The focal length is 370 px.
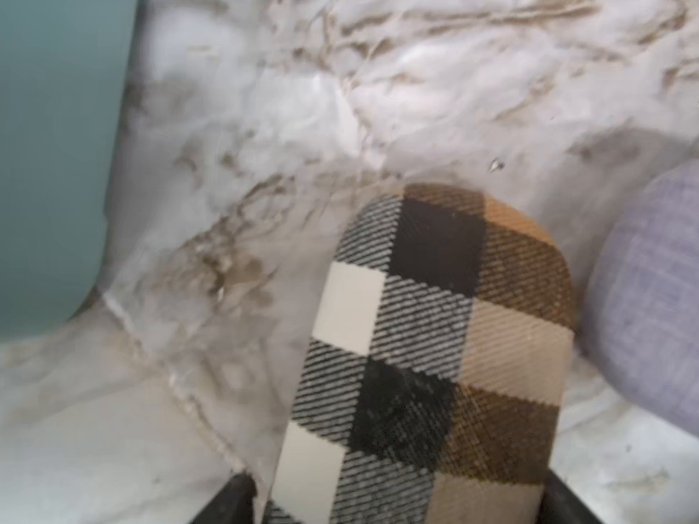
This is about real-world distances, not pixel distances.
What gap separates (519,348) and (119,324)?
116 millimetres

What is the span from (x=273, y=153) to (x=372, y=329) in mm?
69

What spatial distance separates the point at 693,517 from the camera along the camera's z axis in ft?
0.295

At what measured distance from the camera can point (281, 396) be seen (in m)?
0.112

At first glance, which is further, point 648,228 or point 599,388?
point 599,388

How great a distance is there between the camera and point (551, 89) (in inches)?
4.19

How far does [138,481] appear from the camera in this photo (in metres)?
0.117

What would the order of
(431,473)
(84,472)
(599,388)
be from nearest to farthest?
1. (431,473)
2. (599,388)
3. (84,472)

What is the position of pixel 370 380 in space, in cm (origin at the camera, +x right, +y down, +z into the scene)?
(0.4, 2.2, 7.2)

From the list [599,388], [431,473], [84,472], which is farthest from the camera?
[84,472]

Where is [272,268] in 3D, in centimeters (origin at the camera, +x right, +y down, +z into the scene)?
(-2.3, 0.2, 11.6)

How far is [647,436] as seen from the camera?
0.094 metres

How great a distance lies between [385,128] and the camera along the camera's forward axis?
114mm

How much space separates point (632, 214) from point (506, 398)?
0.167ft

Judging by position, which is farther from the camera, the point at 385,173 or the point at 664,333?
the point at 385,173

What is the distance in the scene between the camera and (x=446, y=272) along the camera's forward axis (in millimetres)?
73

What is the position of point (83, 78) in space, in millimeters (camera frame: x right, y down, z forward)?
(-68, -44, 107)

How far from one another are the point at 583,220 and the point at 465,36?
2.48 inches

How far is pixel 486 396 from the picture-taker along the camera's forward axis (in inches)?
2.75

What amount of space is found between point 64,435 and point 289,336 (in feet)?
0.248

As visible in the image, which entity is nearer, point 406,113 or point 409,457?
point 409,457

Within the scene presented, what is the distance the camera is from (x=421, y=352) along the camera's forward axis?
71mm

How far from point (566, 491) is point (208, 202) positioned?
0.396ft
